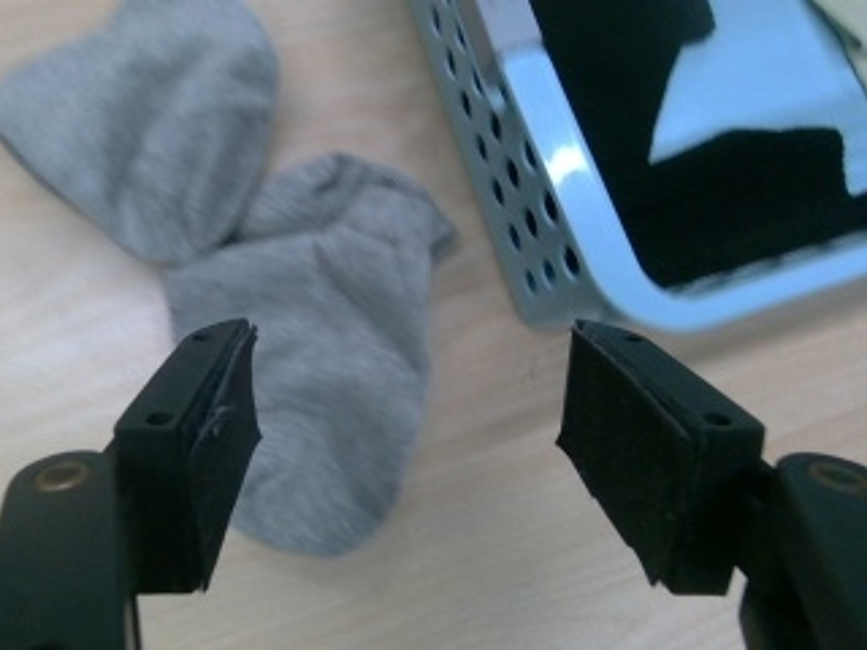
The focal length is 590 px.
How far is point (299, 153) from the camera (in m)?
0.202
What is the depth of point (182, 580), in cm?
7.4
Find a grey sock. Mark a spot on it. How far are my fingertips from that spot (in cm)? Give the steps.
Where the fingertips would meet: pixel (402, 364), depth ≈ 11.4 cm
Grey sock: pixel (321, 272), depth ≈ 19.2 cm
Forward = object depth − fingertip depth = 19.2 − 11.4 = 7.8 cm
Right of the fingertips ≈ -2.0 cm
Down from the fingertips ≈ -2.5 cm
Straight-line distance = √(forward² + right² + down²) = √(7.8² + (-2.0)² + (-2.5)²) = 8.4 cm
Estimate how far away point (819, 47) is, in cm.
22.1
